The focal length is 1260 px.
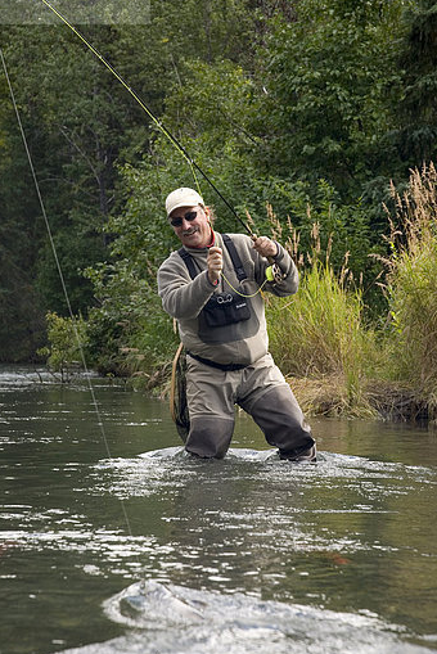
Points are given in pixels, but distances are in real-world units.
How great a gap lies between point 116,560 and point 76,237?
125 ft

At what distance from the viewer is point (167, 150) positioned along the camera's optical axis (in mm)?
21001

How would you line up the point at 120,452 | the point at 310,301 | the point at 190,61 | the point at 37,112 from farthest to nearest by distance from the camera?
the point at 37,112 > the point at 190,61 > the point at 310,301 > the point at 120,452

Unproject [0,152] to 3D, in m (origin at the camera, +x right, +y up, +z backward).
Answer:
(-7.85, 6.30, -45.32)

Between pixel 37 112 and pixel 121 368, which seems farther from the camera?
pixel 37 112

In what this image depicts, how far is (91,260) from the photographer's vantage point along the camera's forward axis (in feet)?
135

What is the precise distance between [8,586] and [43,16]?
125 ft

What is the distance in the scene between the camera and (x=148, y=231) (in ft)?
61.0

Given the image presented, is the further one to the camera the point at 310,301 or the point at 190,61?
the point at 190,61

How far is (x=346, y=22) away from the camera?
19572 mm

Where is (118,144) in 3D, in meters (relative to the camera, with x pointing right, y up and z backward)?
(-3.28, 6.00, -41.40)

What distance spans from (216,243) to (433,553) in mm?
3068

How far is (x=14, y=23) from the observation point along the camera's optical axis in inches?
1637

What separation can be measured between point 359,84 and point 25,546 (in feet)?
51.8

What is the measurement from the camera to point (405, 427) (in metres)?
10.3

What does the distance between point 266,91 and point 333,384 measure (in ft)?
37.7

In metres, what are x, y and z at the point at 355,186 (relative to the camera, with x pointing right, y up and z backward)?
(2.09, 2.13, -19.19)

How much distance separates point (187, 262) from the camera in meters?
7.32

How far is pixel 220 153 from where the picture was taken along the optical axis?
78.3 ft

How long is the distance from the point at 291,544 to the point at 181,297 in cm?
247

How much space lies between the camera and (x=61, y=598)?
381 centimetres

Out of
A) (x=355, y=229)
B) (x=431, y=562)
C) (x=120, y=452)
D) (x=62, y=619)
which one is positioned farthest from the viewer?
(x=355, y=229)
